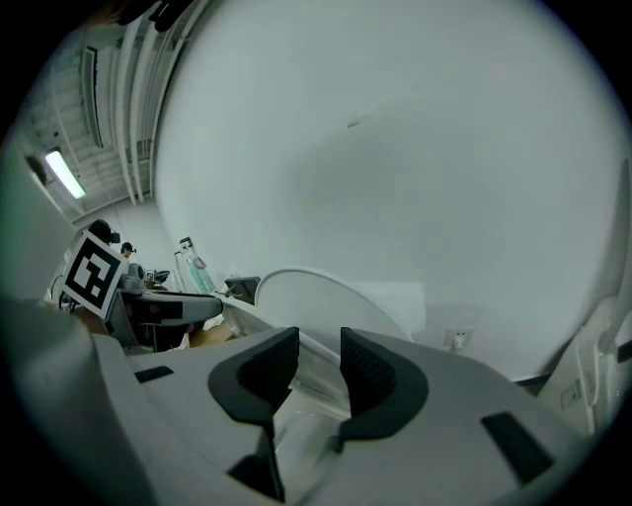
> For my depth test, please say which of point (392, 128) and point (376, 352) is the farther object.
Point (392, 128).
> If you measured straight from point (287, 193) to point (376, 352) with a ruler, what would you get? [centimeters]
46.1 cm.
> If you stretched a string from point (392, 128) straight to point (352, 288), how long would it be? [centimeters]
32.6 cm.
